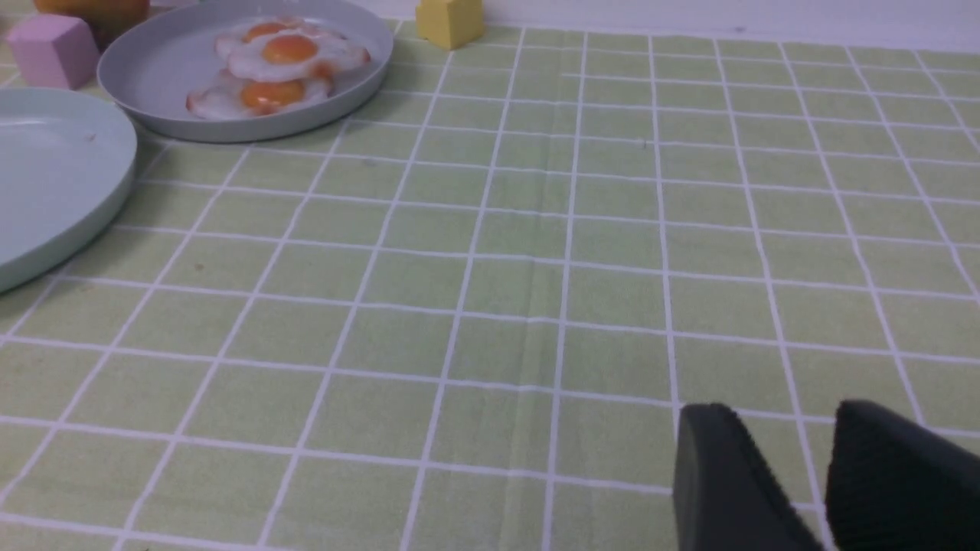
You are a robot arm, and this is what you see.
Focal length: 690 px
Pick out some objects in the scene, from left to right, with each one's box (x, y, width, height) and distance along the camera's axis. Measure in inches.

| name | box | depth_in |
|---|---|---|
| white plate | [0, 88, 137, 204] | 15.6 |
| pink block | [7, 14, 92, 76] | 17.3 |
| gray plate | [97, 0, 297, 143] | 18.4 |
| fried egg | [186, 70, 147, 50] | 17.2 |
| fried egg | [214, 16, 131, 45] | 19.4 |
| fried egg | [226, 23, 145, 60] | 18.0 |

